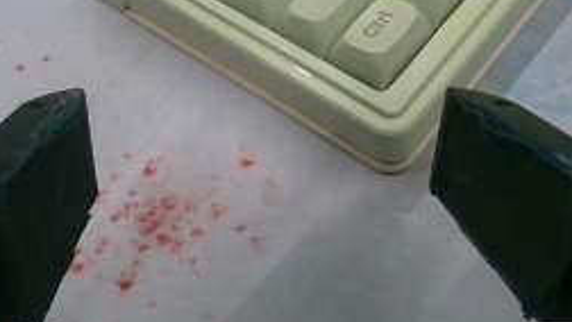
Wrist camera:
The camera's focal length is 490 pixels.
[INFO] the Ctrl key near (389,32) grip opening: 22 millimetres
